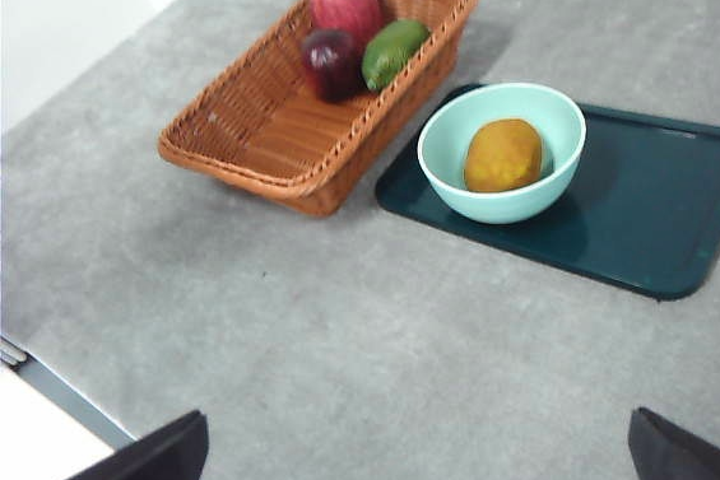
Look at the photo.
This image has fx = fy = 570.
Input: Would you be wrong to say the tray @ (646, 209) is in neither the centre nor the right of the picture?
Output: yes
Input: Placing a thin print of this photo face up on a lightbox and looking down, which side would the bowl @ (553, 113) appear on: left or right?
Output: right
